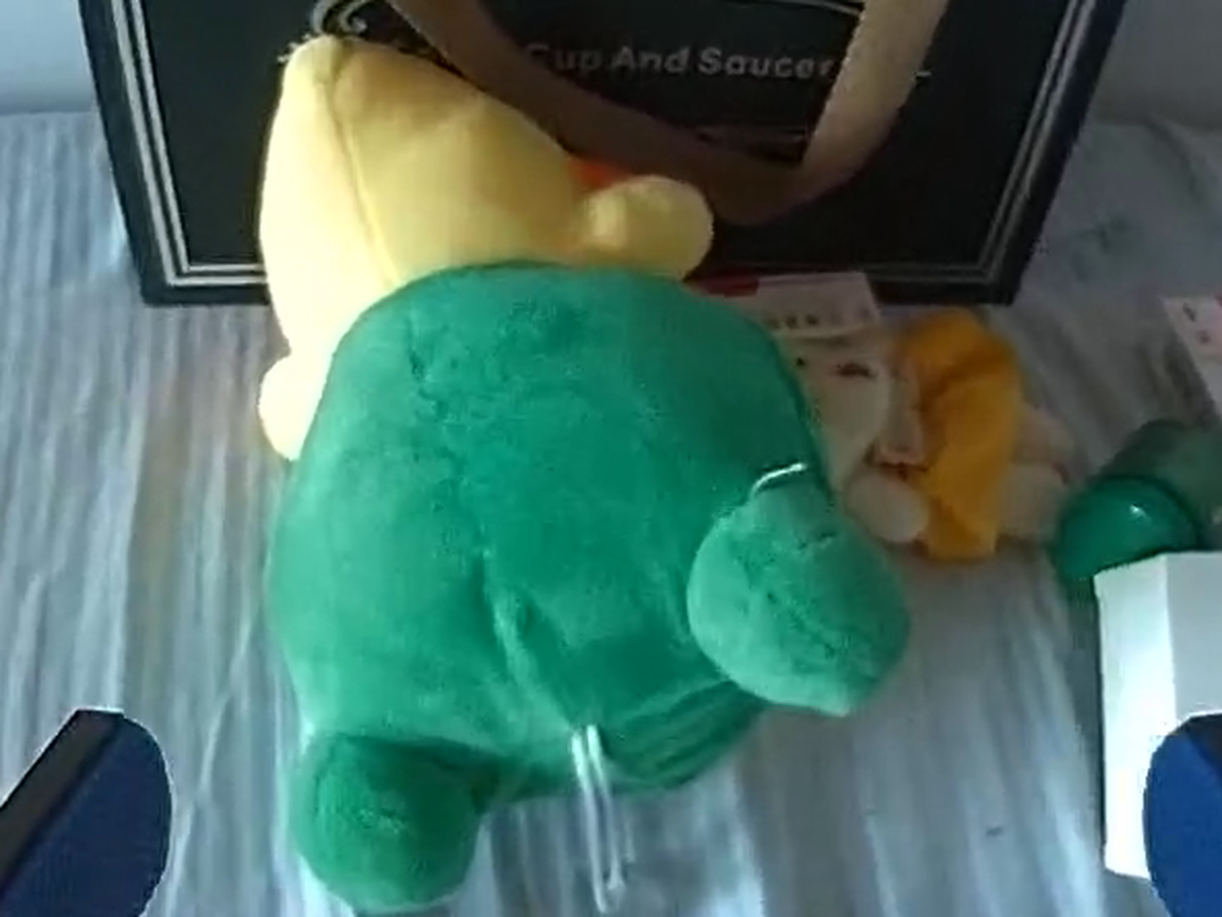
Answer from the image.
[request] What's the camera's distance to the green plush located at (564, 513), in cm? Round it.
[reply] 23 centimetres.
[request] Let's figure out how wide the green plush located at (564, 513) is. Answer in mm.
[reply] 115 millimetres.
